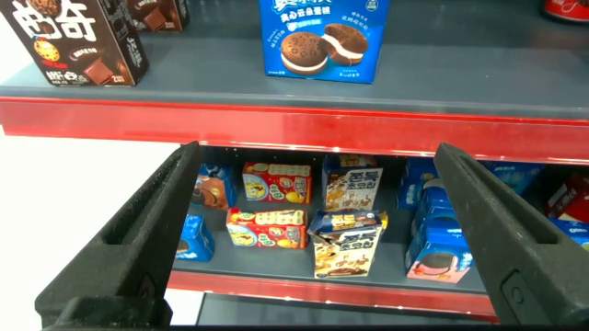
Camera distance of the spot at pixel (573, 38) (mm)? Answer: Approximately 357 mm.
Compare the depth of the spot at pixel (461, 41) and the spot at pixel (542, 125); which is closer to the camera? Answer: Looks like the spot at pixel (542, 125).
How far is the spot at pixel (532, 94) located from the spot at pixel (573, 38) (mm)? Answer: Around 162 mm.
